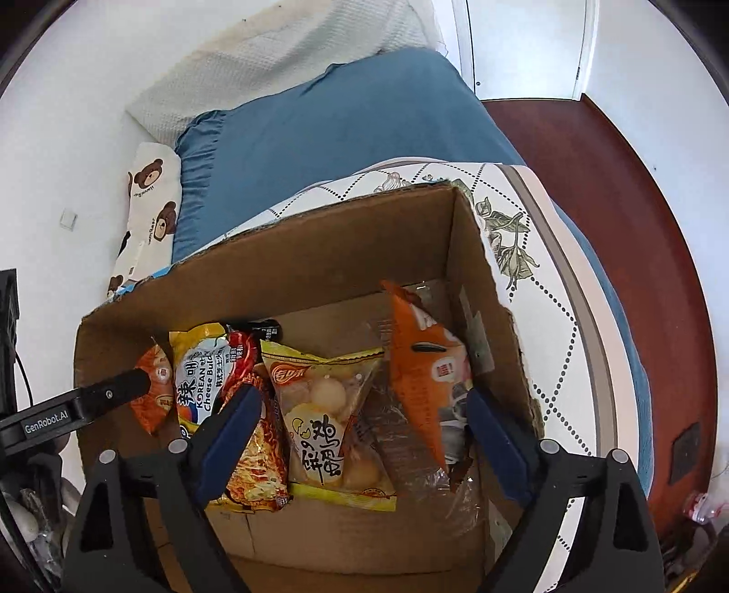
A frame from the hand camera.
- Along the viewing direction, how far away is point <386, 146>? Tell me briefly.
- Roughly 28.5 in from the viewpoint.
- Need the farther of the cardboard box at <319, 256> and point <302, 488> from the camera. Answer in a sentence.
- Point <302, 488> is the more distant one.
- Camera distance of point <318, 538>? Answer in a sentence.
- It's about 6.7 in away.
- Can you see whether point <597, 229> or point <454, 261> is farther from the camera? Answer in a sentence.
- Point <597, 229> lies farther out.
